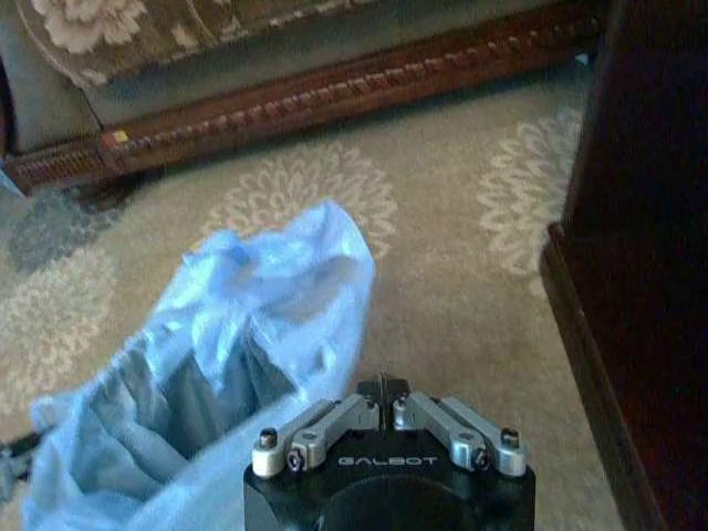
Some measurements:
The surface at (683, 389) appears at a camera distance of 38.1 centimetres.
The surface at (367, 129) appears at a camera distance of 86.5 centimetres.
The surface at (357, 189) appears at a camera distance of 76.7 centimetres.
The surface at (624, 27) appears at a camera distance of 34.4 centimetres.
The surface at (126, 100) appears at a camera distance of 75.4 centimetres.
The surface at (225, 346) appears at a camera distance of 28.0 centimetres.
